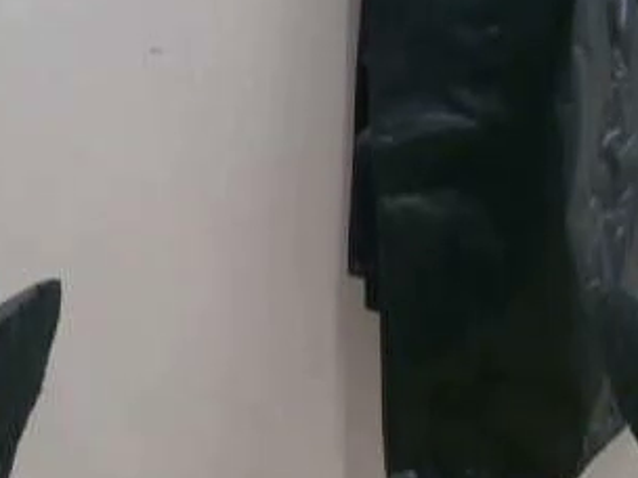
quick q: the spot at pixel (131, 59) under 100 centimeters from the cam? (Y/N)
Y
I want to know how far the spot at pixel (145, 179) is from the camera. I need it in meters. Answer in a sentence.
In camera coordinates, the spot at pixel (145, 179) has a depth of 0.540 meters.
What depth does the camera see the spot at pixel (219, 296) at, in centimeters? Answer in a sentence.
The range from the camera to the spot at pixel (219, 296) is 57.6 centimeters.
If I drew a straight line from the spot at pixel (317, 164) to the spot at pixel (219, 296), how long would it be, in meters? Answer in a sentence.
Measured in 3D, the distance from the spot at pixel (317, 164) to the spot at pixel (219, 296) is 0.119 meters.
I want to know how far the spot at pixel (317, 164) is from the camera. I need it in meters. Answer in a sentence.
The distance between the lens and the spot at pixel (317, 164) is 0.564 meters.
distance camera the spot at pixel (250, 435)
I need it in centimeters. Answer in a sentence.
The distance from the camera to the spot at pixel (250, 435) is 61.5 centimeters.
